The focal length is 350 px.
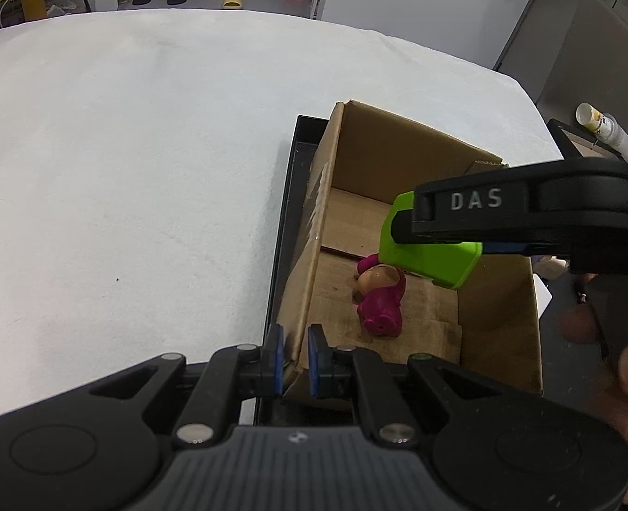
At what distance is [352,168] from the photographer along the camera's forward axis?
28.9 centimetres

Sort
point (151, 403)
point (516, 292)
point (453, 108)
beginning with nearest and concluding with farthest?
point (151, 403) → point (516, 292) → point (453, 108)

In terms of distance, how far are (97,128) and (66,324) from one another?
227mm

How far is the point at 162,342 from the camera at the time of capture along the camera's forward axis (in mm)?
221

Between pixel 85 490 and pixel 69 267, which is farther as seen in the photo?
pixel 69 267

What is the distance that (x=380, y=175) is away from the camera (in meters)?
0.290

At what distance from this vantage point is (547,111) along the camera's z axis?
2.127 ft

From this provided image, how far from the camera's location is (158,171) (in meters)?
0.298

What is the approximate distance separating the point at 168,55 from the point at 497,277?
492mm

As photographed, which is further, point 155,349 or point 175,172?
point 175,172

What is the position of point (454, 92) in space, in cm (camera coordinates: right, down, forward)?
(23.4, -26.7, 49.5)

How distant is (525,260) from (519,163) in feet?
0.997

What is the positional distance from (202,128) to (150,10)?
42.7 cm

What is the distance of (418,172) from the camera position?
0.916ft

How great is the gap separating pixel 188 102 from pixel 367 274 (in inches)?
11.24

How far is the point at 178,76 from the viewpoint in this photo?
38.4cm

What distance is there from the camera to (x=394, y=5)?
1189 mm

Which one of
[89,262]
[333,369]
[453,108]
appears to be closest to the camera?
[333,369]

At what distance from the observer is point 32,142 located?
0.945 ft

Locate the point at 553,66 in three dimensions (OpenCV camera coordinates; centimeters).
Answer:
(56.7, -43.7, 57.8)

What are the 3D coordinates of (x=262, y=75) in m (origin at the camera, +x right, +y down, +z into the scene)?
(-0.065, -0.238, 0.412)

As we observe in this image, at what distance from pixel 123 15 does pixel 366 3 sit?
112.4 centimetres

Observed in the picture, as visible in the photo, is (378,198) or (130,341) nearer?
(130,341)
